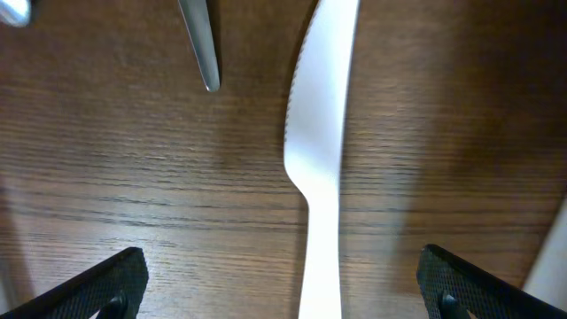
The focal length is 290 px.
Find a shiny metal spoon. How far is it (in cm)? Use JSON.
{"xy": [191, 14], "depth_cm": 10.2}
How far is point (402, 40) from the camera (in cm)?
10.4
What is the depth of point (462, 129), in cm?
11.4
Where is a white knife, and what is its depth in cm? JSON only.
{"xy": [320, 84], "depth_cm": 10.8}
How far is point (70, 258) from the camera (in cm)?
14.0
